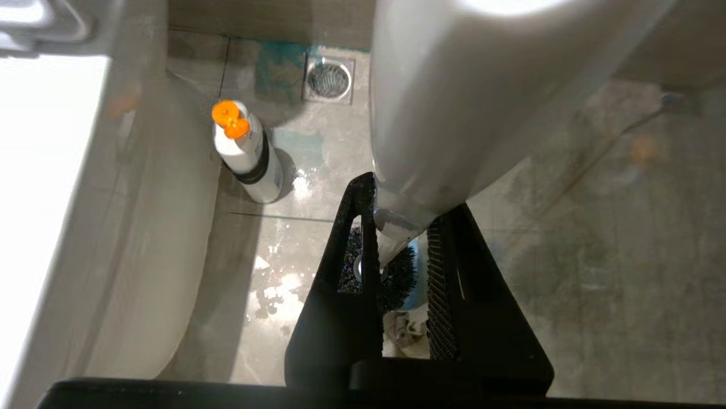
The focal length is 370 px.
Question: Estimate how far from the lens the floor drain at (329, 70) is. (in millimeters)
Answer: 743

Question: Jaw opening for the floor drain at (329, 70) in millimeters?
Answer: 93

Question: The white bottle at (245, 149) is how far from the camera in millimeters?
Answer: 456

